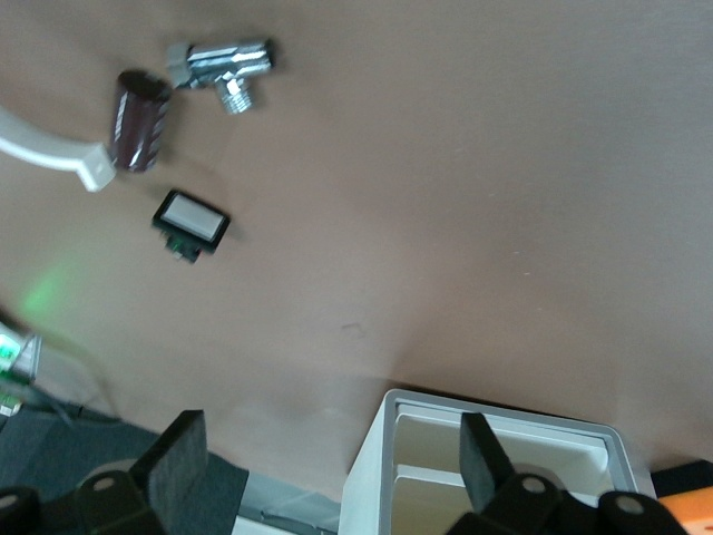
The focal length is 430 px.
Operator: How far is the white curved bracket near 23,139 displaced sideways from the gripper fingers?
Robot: 8.9 inches left.
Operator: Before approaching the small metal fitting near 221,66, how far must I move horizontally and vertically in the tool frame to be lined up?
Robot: 2.6 inches left, 6.7 inches up.
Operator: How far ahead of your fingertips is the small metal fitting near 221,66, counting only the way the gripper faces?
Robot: 3.5 inches.
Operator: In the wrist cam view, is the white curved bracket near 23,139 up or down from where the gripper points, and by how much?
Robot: 5.6 inches up.
